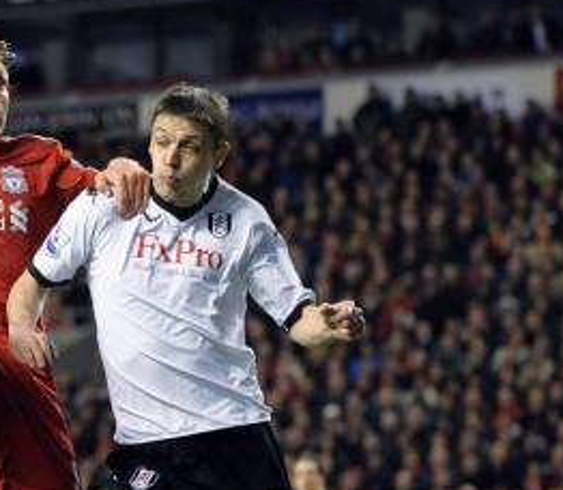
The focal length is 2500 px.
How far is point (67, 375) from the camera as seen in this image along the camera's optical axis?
97.2 feet

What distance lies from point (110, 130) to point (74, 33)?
2.57 m

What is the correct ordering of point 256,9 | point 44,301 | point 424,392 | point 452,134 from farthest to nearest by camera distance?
point 256,9
point 452,134
point 424,392
point 44,301

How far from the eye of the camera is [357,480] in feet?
76.0

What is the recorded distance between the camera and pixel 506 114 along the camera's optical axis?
29.9 metres

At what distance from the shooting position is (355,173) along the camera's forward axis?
101ft

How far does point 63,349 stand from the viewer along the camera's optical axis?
30.0 m

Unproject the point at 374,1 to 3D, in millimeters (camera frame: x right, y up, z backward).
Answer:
(1328, 3478, -36121)

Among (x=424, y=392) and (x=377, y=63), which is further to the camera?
(x=377, y=63)

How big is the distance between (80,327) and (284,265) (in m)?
21.9

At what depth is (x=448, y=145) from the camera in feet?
96.5

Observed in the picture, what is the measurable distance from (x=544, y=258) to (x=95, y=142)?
938 cm

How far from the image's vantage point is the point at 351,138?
103 ft

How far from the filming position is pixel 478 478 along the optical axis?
2266 cm

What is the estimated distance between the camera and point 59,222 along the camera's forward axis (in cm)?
939

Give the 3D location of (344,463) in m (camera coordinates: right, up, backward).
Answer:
(0.60, -2.07, -23.81)

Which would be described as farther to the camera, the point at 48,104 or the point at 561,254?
the point at 48,104

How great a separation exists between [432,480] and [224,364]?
45.0 feet

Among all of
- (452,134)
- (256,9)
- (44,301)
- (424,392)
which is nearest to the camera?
(44,301)

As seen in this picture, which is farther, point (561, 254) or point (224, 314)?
point (561, 254)

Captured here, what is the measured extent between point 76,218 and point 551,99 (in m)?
24.2

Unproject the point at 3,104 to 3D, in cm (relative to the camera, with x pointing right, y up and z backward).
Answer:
(-109, 55, -978)

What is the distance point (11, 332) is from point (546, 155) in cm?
2030
